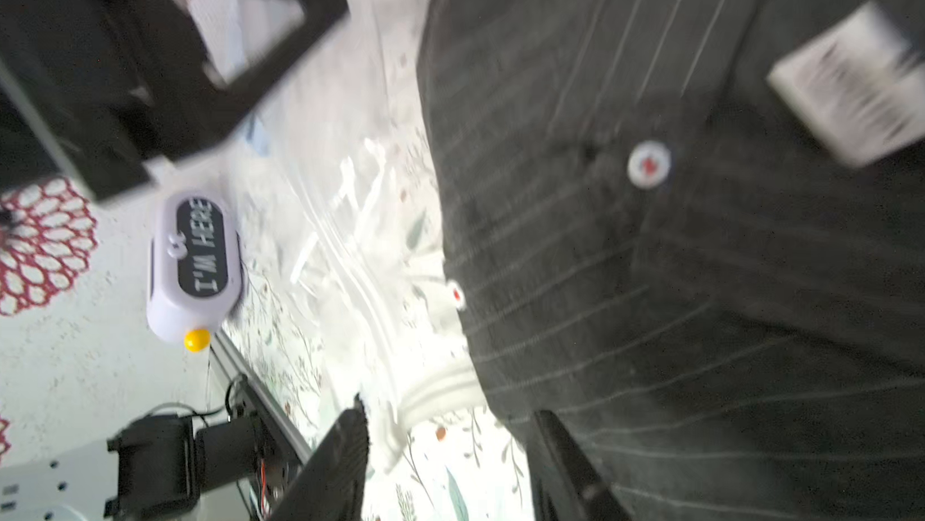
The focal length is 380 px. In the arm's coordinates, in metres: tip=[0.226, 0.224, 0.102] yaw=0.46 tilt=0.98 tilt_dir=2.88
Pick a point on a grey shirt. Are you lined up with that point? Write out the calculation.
Grey shirt: pixel (741, 319)
Where the gripper would land if lowered vertically: (568, 387)
Offset right in the image: about 0.050 m
Offset up in the image: about 0.027 m
Image right, in the arm's axes = (cos(yaw), sin(yaw)) = (cos(0.46), sin(0.46)) = (0.896, 0.444)
Image up, in the arm's axes = (-sin(yaw), cos(yaw)) = (-0.444, 0.896)
Move = offset right * image right + offset up * image up = 0.050 * (0.896, 0.444) + 0.027 * (-0.444, 0.896) = (0.033, 0.046) m
Goal = tip + move = (0.226, 0.224) + (0.033, 0.046) = (0.259, 0.270) m
Length of the move = sqrt(0.033^2 + 0.046^2) = 0.057 m
Lined up (within 0.02 m)? 0.057 >= 0.02, so no
